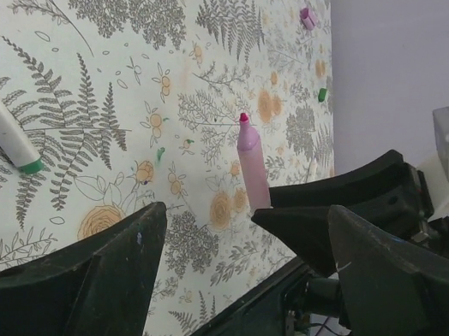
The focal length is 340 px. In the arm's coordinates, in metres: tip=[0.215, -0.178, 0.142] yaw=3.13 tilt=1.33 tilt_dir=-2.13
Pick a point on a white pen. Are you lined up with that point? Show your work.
White pen: at (0, 122)
Going straight down, the gripper lands at: (63, 208)
Offset right in the image ≈ -0.043 m
Offset up in the image ≈ 0.044 m
Image right, in the arm's axes = (cos(yaw), sin(yaw)) = (cos(3.13), sin(3.13)) = (-1.000, 0.012)
Image up, in the arm's axes = (-sin(yaw), cos(yaw)) = (-0.012, -1.000)
Move = offset right * image right + offset up * image up = -0.043 * (-1.000, 0.012) + 0.044 * (-0.012, -1.000) = (0.042, -0.045) m
New position = tip + move = (0.215, -0.178) + (0.042, -0.045) = (0.257, -0.223) m
Distance to move = sqrt(0.042^2 + (-0.045)^2) = 0.062 m
Lined up (within 0.02 m)? 0.062 >= 0.02, so no
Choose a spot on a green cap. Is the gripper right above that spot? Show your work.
Green cap: at (32, 168)
Going straight down, the gripper lands at: (63, 208)
Offset right in the image ≈ -0.025 m
Offset up in the image ≈ 0.022 m
Image right, in the arm's axes = (cos(yaw), sin(yaw)) = (cos(3.13), sin(3.13)) = (-1.000, 0.012)
Image up, in the arm's axes = (-sin(yaw), cos(yaw)) = (-0.012, -1.000)
Move = offset right * image right + offset up * image up = -0.025 * (-1.000, 0.012) + 0.022 * (-0.012, -1.000) = (0.025, -0.022) m
New position = tip + move = (0.215, -0.178) + (0.025, -0.022) = (0.240, -0.200) m
Distance to move = sqrt(0.025^2 + (-0.022)^2) = 0.033 m
Lined up (within 0.02 m)? 0.033 >= 0.02, so no
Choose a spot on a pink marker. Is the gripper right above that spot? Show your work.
Pink marker: at (249, 144)
Going straight down, the gripper lands at: (63, 208)
Offset right in the image ≈ 0.077 m
Offset up in the image ≈ 0.046 m
Image right, in the arm's axes = (cos(yaw), sin(yaw)) = (cos(3.13), sin(3.13)) = (-1.000, 0.012)
Image up, in the arm's axes = (-sin(yaw), cos(yaw)) = (-0.012, -1.000)
Move = offset right * image right + offset up * image up = 0.077 * (-1.000, 0.012) + 0.046 * (-0.012, -1.000) = (-0.078, -0.045) m
New position = tip + move = (0.215, -0.178) + (-0.078, -0.045) = (0.137, -0.223) m
Distance to move = sqrt((-0.078)^2 + (-0.045)^2) = 0.090 m
Lined up (within 0.02 m)? 0.090 >= 0.02, so no
